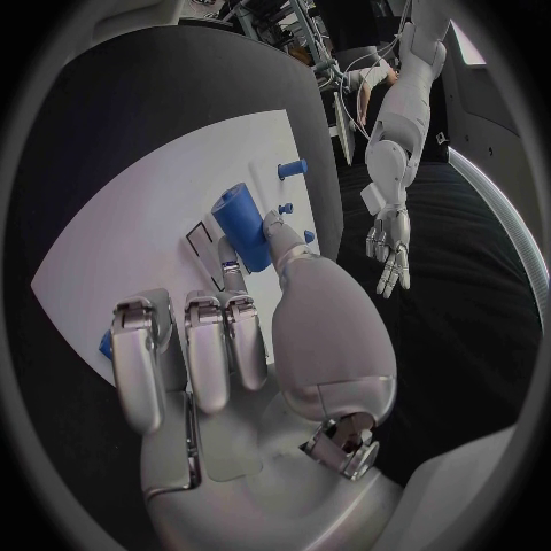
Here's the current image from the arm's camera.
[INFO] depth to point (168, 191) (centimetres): 10.7
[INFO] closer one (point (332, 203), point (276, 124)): point (276, 124)
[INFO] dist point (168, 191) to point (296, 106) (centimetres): 35.7
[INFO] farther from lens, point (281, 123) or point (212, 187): point (281, 123)
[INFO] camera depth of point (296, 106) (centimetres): 28.5
